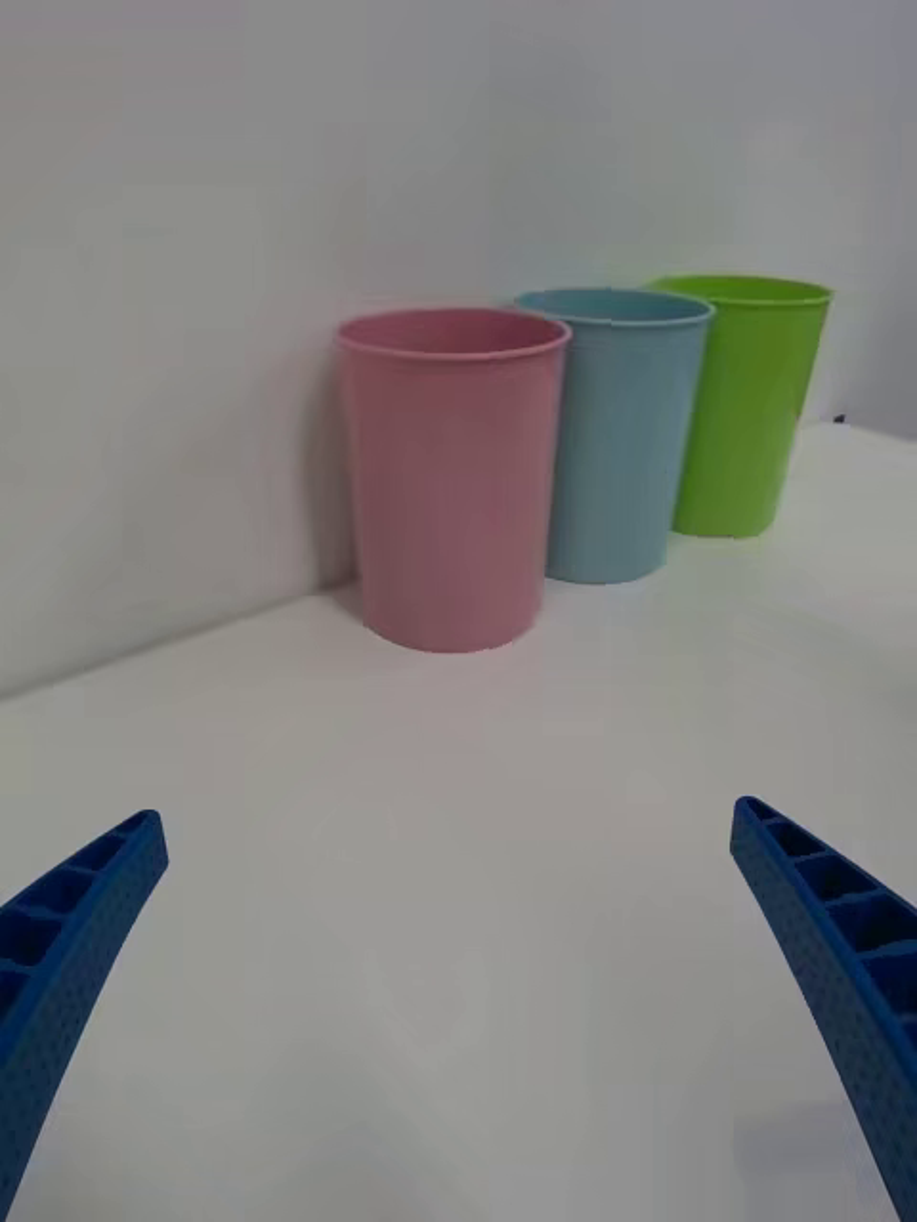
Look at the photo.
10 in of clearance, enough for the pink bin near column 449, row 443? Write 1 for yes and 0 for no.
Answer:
1
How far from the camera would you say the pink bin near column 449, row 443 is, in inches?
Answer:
19.0
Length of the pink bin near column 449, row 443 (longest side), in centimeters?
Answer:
26.2
